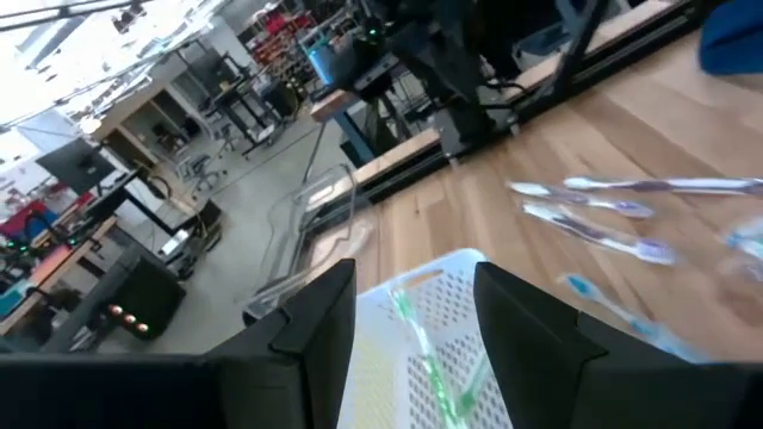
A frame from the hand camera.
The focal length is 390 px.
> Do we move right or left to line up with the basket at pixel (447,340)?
I'm going with right.
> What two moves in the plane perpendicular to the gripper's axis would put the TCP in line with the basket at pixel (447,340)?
Go 5.3 centimeters to the right and 19.6 centimeters down.
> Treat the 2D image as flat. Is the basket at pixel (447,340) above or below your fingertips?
In the 2D image, the basket at pixel (447,340) is below the fingertips.
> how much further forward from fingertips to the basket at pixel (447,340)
About 23.0 centimeters.
